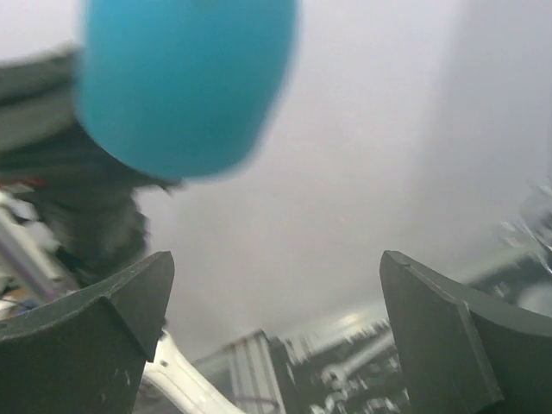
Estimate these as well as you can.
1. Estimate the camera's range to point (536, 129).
Approximately 77.5 centimetres.
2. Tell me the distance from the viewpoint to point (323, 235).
Approximately 76.5 centimetres.
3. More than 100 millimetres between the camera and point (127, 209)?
Yes.
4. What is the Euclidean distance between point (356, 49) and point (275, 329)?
Approximately 60.0 centimetres.
